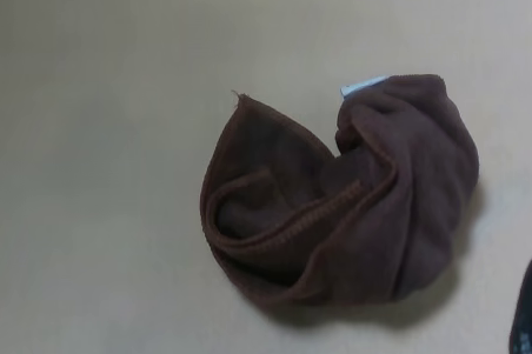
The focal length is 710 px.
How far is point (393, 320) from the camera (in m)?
0.354
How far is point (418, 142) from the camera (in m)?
0.343
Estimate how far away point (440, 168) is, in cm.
34.5
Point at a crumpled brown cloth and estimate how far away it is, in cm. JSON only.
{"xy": [346, 195], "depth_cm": 32.4}
